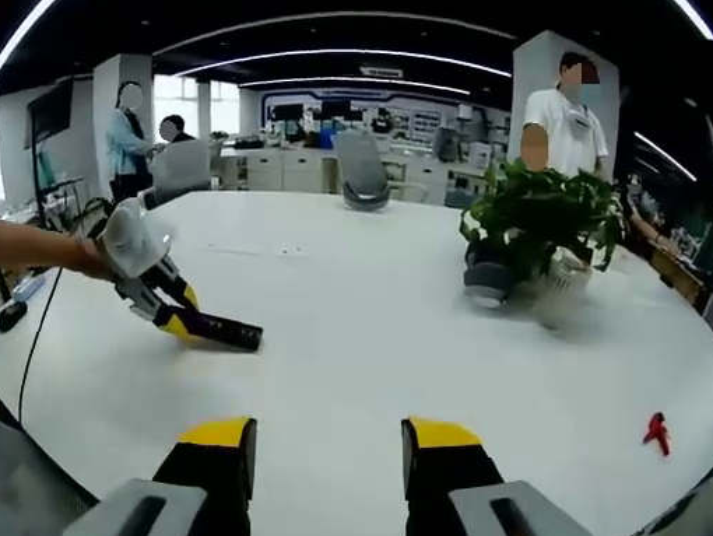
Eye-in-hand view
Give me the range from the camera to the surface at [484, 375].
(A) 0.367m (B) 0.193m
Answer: A
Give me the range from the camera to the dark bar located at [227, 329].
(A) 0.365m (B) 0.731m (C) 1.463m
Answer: A
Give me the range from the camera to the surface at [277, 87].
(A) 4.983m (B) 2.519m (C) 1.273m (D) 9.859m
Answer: A
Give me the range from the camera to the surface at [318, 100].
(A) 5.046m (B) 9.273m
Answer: A
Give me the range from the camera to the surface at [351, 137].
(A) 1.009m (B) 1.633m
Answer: B
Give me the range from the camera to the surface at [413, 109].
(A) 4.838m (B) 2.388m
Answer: A
